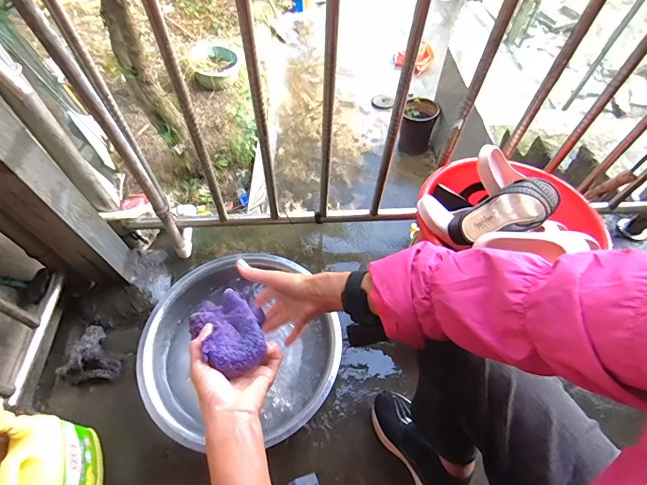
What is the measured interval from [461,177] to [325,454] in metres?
0.65

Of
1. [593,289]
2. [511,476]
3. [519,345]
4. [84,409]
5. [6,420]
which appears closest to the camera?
[593,289]

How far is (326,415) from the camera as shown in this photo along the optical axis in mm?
807

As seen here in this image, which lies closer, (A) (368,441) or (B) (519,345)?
(B) (519,345)

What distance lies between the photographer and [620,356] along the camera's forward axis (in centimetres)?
24.4

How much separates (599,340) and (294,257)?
0.83m

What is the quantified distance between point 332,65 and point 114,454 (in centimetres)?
89.7

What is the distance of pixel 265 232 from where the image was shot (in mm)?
1083

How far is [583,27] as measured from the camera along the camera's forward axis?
57.2cm

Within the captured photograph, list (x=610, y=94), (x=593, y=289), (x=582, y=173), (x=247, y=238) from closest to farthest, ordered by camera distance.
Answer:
(x=593, y=289) → (x=610, y=94) → (x=247, y=238) → (x=582, y=173)

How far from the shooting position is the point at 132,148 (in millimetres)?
713

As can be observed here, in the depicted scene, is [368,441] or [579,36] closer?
[579,36]

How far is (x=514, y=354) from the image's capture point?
316mm

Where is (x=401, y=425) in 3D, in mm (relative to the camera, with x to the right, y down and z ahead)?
(157, 367, 731)

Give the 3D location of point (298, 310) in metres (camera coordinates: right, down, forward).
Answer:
(-0.035, 0.097, 0.522)

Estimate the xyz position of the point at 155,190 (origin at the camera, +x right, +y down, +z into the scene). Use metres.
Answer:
(-0.375, -0.115, 0.811)

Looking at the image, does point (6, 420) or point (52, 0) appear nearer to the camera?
point (52, 0)

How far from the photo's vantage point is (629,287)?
0.25m

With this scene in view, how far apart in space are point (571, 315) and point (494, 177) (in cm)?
55.0

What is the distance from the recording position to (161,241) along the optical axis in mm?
1057

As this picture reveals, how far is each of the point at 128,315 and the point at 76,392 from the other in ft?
0.65

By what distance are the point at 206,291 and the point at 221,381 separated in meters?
0.51

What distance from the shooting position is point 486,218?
0.66 metres
